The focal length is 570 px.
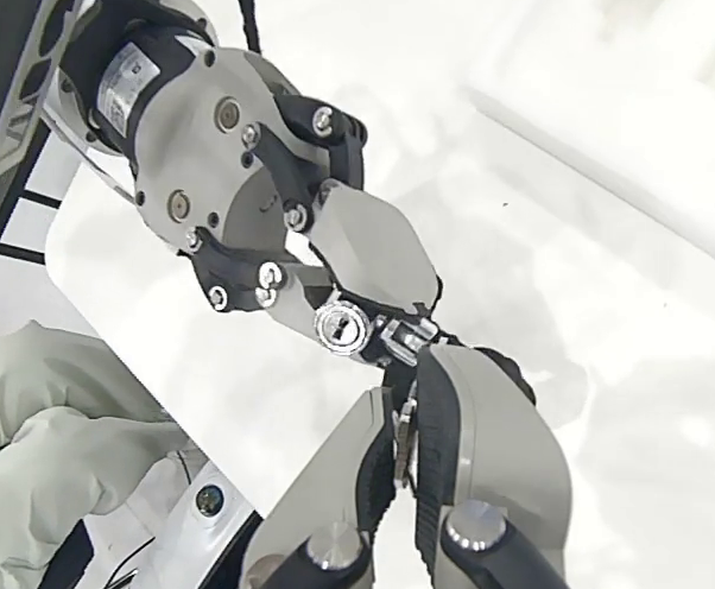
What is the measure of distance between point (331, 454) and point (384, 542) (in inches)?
14.33

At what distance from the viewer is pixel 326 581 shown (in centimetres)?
7.7

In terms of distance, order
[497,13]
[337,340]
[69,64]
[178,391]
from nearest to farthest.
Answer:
[337,340]
[69,64]
[497,13]
[178,391]

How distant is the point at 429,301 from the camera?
20.4 centimetres

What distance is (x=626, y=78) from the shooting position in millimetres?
369

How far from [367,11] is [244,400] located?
355mm

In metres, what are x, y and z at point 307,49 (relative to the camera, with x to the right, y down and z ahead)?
(-0.046, -0.216, 0.550)

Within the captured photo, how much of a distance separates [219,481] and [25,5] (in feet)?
2.57

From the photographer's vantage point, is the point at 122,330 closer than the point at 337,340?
No

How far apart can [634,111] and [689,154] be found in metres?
0.05

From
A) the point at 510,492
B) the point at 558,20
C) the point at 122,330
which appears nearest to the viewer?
the point at 510,492

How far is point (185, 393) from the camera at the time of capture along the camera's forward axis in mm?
560

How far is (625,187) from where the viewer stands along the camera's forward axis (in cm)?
36.3

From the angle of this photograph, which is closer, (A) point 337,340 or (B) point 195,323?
(A) point 337,340

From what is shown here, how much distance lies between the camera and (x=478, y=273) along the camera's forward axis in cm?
42.9

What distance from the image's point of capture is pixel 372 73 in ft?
1.67

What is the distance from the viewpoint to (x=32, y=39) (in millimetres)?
150

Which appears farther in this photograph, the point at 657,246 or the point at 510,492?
the point at 657,246

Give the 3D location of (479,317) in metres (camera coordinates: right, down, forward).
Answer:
(0.088, 0.017, 0.423)

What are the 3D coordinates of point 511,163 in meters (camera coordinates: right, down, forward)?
(0.112, -0.097, 0.431)

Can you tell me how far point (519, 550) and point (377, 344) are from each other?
12.2 centimetres

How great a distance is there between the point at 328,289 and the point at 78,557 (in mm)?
863

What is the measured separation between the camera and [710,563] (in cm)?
31.2
